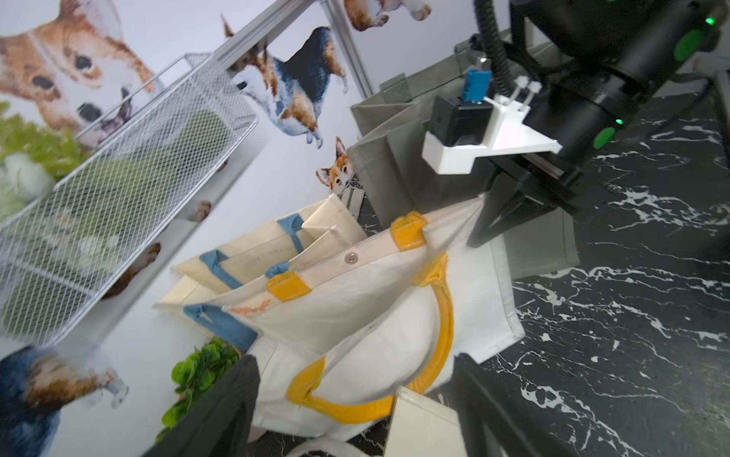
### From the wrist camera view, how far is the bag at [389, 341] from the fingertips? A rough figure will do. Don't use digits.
twenty-one centimetres

